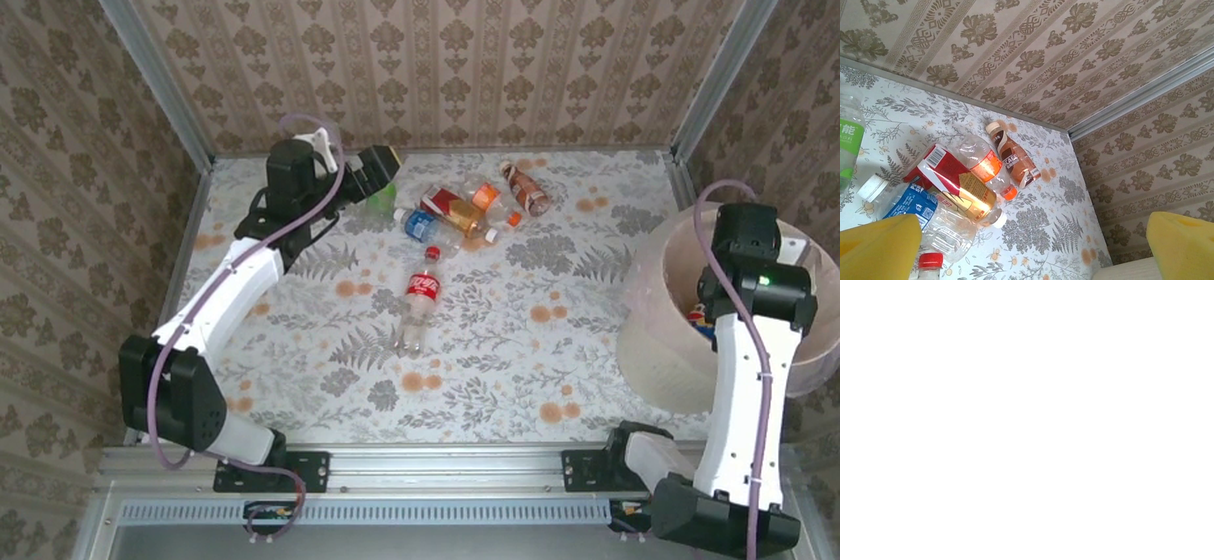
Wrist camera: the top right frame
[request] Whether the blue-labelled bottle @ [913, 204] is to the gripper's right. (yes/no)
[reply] no
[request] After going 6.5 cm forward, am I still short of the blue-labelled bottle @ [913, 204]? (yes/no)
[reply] yes
